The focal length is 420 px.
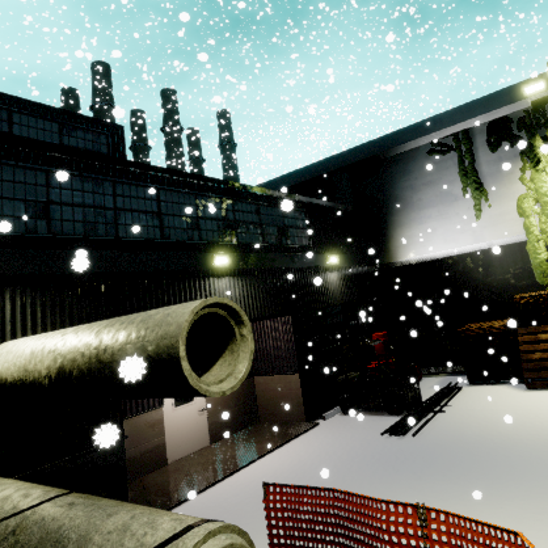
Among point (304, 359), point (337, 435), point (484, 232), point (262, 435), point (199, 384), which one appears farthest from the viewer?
point (484, 232)

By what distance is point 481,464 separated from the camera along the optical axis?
8507mm

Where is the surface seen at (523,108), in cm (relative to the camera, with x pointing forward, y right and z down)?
(1532, 1012, -671)

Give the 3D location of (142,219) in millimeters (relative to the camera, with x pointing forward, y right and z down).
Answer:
(10799, -3228, -1423)

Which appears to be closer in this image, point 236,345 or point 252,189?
point 236,345

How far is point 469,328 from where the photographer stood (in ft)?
48.7

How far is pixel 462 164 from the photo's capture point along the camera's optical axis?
1696cm

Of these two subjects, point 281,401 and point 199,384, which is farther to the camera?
point 281,401

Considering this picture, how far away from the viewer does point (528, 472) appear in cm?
777

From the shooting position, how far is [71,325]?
9089mm

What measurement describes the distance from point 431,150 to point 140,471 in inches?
632

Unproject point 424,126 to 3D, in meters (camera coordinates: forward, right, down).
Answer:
(17.07, 6.56, -6.46)

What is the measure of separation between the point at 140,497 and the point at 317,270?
8805 mm

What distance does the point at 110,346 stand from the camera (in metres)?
5.33

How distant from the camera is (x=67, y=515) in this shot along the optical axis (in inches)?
204

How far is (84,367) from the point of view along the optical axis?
5668 millimetres

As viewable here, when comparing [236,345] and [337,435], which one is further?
[337,435]

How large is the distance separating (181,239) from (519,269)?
1633 cm

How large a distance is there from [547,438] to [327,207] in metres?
11.1

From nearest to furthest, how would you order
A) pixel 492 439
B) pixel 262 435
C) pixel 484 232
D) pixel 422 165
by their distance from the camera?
pixel 492 439 < pixel 262 435 < pixel 484 232 < pixel 422 165

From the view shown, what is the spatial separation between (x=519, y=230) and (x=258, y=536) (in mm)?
14248

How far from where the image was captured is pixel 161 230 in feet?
36.7

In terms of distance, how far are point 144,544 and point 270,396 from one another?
1097 cm
